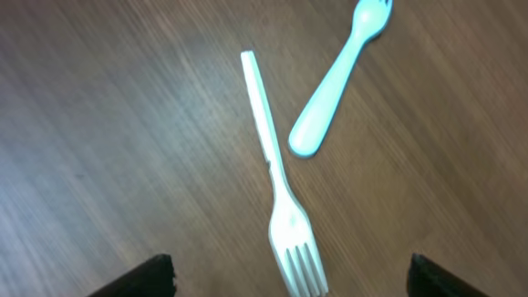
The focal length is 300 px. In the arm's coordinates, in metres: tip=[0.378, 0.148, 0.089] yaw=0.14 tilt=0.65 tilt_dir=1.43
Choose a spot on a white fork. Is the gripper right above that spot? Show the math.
White fork: pixel (293, 241)
Where the gripper would land: (259, 241)
Gap right in the image ≈ 0.022 m
Gap up in the image ≈ 0.000 m
Image right, in the arm's axes = (cos(yaw), sin(yaw)) = (cos(0.14), sin(0.14)) = (0.990, 0.140)
Image up, in the arm's axes = (-sin(yaw), cos(yaw)) = (-0.140, 0.990)
Move = gap right × image right + gap up × image up = 0.022 × (0.990, 0.140) + 0.000 × (-0.140, 0.990) = (0.022, 0.003) m
Target = tip + move = (0.378, 0.148) + (0.022, 0.003) = (0.400, 0.151) m
Length of the move = √(0.022² + 0.003²) = 0.022 m
Lined up (within 0.02 m)? 0.022 ≥ 0.02, so no
